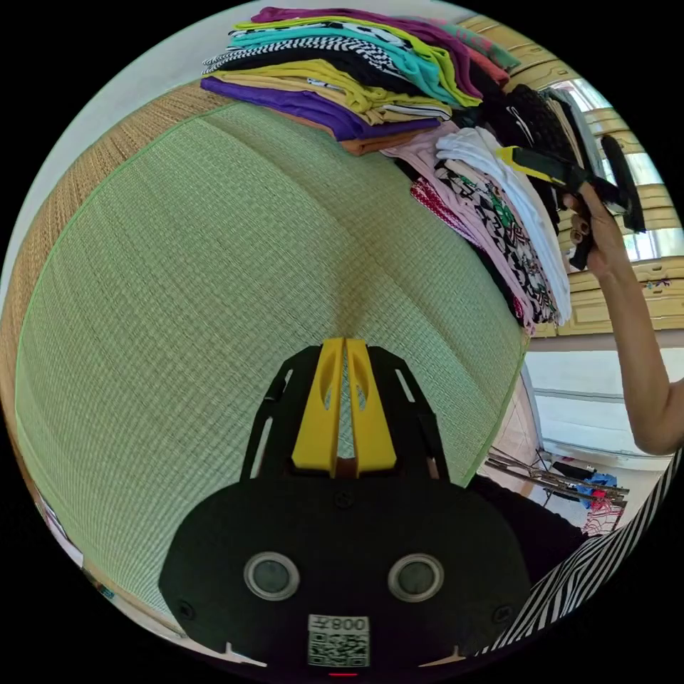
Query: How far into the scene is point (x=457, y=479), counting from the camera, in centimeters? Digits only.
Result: 33.6
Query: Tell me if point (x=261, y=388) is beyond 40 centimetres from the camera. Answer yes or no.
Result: no
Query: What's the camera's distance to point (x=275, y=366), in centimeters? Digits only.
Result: 23.2
